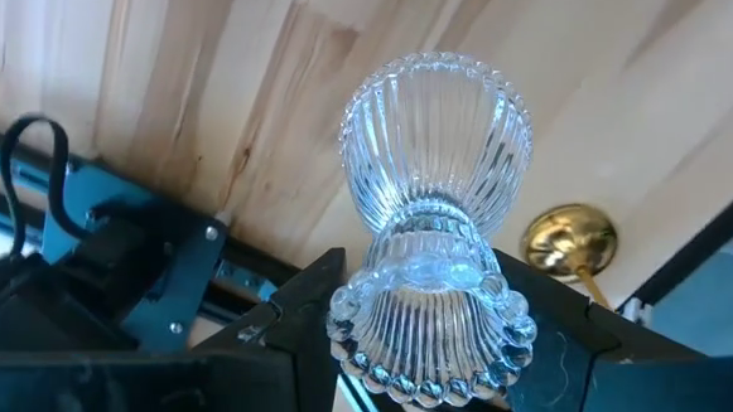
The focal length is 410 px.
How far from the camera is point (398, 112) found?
4.97 inches

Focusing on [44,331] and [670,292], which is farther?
[670,292]

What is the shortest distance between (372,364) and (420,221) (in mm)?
32

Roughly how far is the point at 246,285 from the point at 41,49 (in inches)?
8.21

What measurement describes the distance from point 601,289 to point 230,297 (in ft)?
0.967

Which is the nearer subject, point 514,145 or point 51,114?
point 514,145

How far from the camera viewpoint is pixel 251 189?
11.93 inches

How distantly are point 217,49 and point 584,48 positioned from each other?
22.3 centimetres

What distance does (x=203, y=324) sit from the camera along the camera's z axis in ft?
1.178

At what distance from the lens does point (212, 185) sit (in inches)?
12.01

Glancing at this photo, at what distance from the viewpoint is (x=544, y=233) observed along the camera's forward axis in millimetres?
291

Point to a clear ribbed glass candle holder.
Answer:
(433, 185)

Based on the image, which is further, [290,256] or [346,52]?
[290,256]

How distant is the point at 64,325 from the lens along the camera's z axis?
0.667 ft

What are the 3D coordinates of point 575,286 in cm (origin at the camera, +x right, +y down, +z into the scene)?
(16.2, 6.2, 31.1)

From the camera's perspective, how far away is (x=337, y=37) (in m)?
0.246

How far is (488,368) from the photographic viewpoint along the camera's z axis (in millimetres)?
82

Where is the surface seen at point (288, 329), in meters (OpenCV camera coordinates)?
(-0.012, 0.019, 0.065)
